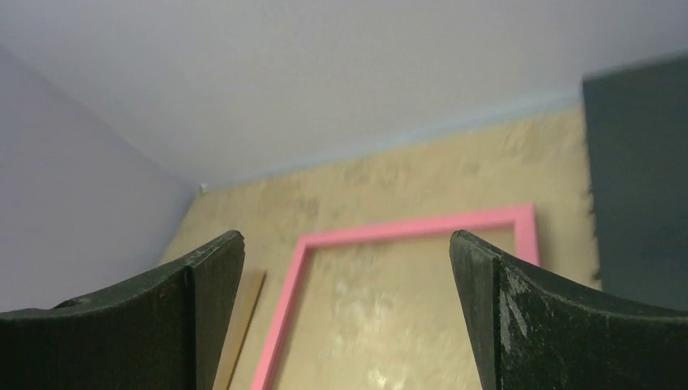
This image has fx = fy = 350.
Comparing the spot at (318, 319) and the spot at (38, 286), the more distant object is the spot at (38, 286).
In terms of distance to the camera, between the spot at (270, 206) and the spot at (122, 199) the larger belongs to the spot at (122, 199).
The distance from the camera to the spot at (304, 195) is 26 inches.
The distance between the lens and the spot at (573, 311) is 3 inches.
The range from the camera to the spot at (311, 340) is 18 inches.
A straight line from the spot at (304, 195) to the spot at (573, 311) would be 23 inches long.
